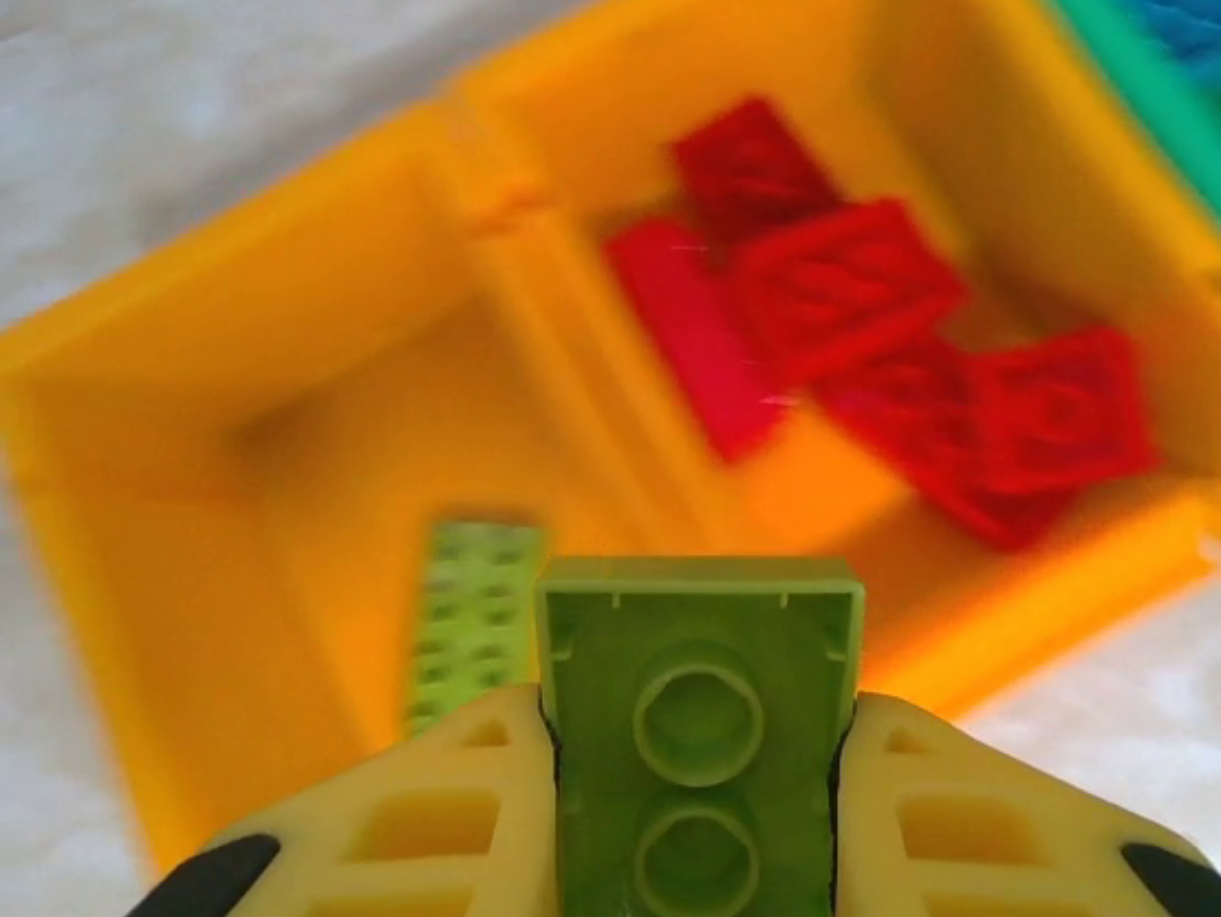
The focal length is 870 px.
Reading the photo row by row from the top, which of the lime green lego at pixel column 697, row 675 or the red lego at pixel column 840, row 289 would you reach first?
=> the red lego
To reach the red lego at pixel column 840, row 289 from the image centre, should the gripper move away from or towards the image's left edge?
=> away from
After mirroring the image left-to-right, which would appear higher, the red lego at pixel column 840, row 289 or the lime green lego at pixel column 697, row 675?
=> the red lego
